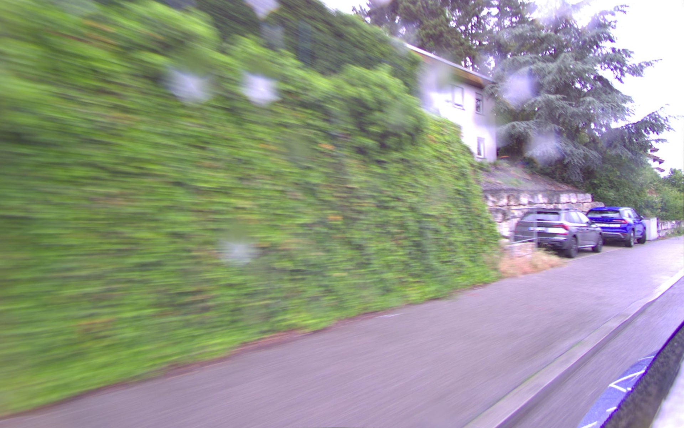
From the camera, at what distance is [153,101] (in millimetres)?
3828

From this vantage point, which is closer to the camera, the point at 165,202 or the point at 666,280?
the point at 165,202

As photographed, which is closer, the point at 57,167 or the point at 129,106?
the point at 57,167

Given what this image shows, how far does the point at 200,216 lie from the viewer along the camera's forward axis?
3.84m

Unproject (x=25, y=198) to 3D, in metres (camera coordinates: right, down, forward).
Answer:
(-2.50, -0.09, 2.83)

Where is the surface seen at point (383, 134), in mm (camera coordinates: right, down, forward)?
(830, -1316, 6401)

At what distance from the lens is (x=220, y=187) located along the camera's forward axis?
411 centimetres

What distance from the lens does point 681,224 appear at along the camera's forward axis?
2404 centimetres

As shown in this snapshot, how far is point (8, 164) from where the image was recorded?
9.02ft

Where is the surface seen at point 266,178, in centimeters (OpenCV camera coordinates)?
(-89, -38, 446)

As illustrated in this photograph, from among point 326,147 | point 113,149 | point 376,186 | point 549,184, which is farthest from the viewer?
point 549,184

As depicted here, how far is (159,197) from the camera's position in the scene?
3.59 m

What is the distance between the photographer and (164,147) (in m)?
3.72

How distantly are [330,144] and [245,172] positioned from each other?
5.25ft

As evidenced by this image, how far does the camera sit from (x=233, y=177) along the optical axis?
4198 mm

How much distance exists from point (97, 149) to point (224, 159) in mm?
1248

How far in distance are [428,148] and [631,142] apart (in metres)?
18.7

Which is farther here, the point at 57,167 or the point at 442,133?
the point at 442,133

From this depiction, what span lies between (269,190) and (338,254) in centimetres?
130

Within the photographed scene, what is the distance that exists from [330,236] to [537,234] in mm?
7138

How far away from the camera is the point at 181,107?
401 centimetres

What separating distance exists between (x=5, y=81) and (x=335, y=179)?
361 centimetres

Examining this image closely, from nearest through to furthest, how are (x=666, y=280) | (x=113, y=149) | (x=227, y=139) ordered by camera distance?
(x=113, y=149) → (x=227, y=139) → (x=666, y=280)
